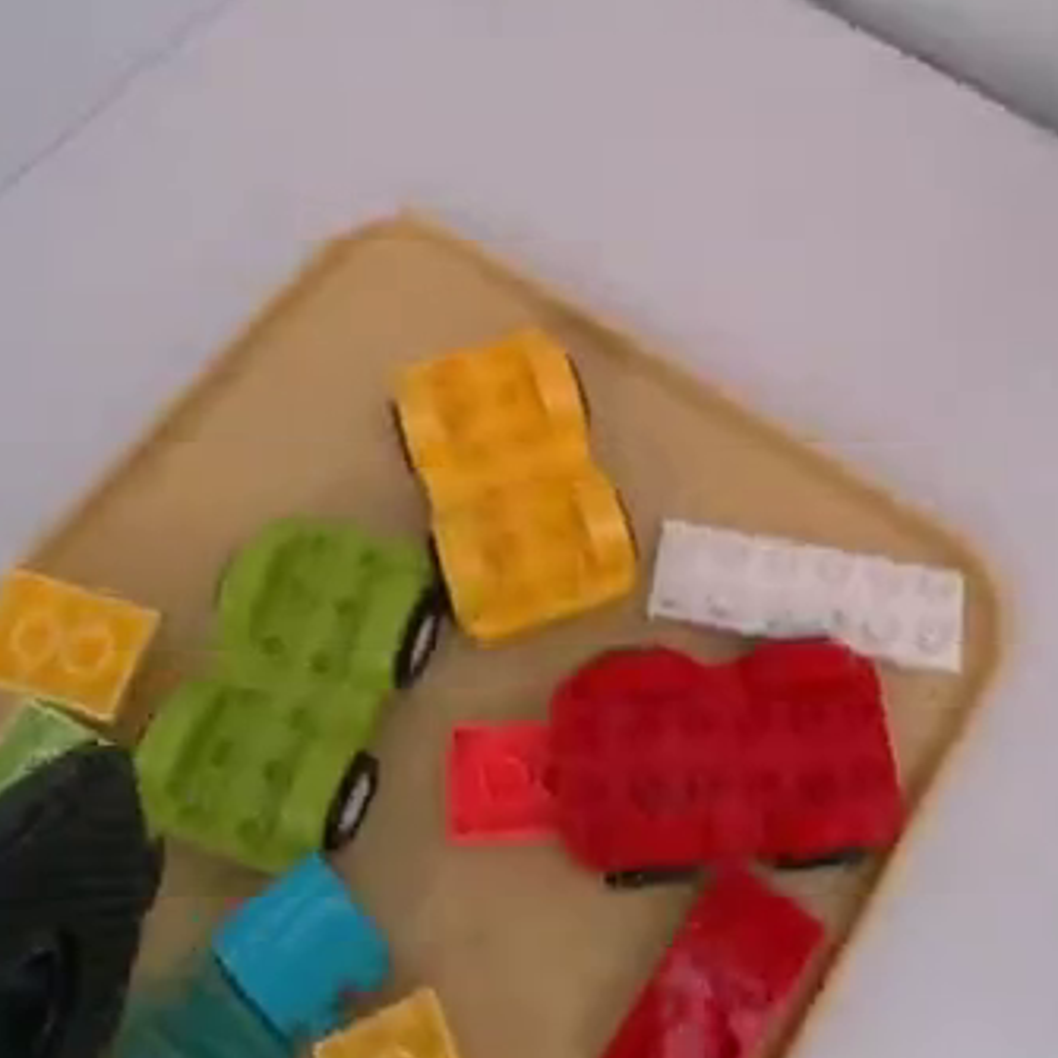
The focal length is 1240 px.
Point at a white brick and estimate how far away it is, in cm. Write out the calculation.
Position in the image: (810, 595)
Edges: (656, 565), (963, 625)
Size in the image = √((963 - 656)² + (625 - 565)²) = 313 px
Physical size ≈ 9.6 cm
Depth = focal length · physical size / size in the image = 1240 · 9.6 / 313 = 38.0 cm
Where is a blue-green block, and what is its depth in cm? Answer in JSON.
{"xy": [301, 945], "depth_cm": 31.0}
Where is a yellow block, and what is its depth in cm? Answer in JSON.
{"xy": [55, 639], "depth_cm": 35.1}
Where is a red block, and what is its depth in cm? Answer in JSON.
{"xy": [712, 983], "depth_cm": 31.8}
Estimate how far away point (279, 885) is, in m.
0.314
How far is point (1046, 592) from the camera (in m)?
0.398
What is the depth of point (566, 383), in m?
0.390
